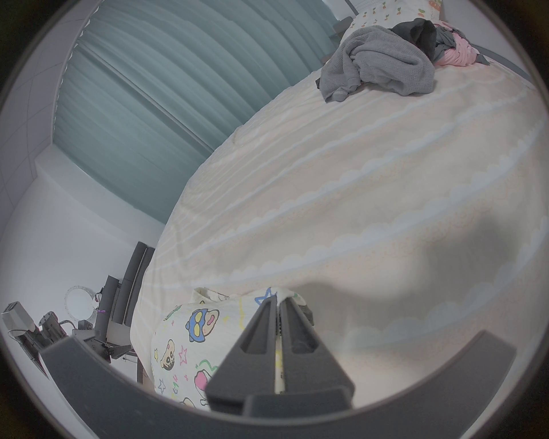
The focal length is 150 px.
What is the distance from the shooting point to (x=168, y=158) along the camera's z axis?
135.4 cm

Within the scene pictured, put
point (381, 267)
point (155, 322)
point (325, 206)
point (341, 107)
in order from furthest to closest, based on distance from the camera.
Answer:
point (155, 322) > point (341, 107) > point (325, 206) > point (381, 267)

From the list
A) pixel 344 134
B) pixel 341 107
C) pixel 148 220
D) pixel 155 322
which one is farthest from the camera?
pixel 148 220

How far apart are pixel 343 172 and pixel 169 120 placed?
1683mm

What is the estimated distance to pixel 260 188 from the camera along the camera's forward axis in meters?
0.27

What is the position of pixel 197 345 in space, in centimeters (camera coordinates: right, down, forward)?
(-7.5, 12.3, 10.7)

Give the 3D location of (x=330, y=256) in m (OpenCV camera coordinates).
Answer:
(0.051, 0.034, 0.127)

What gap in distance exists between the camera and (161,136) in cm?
115.7

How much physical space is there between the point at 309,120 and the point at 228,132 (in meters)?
1.27

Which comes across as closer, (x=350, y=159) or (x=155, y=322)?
(x=350, y=159)

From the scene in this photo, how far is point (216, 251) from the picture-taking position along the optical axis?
258mm

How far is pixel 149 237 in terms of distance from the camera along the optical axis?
1.88 meters

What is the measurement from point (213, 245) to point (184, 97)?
1.50 m

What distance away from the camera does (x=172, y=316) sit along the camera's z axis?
162 mm

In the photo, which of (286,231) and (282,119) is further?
(282,119)

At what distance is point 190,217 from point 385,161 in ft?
1.95

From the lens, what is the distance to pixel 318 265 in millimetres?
131

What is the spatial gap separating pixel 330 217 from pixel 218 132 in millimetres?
1524

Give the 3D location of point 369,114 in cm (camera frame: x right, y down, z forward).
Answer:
(15.7, -17.3, 18.4)

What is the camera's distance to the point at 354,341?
79mm

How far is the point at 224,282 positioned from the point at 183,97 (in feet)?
5.22

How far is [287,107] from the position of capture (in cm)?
48.0

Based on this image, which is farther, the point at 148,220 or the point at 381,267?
the point at 148,220
